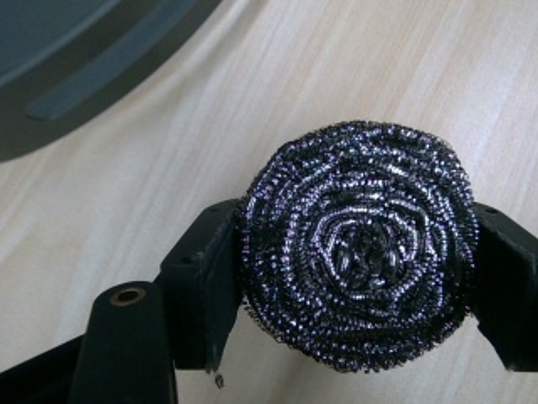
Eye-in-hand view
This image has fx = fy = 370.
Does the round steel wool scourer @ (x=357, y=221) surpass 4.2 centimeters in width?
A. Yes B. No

A

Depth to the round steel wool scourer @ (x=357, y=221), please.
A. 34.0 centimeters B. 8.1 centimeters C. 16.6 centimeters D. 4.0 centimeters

B

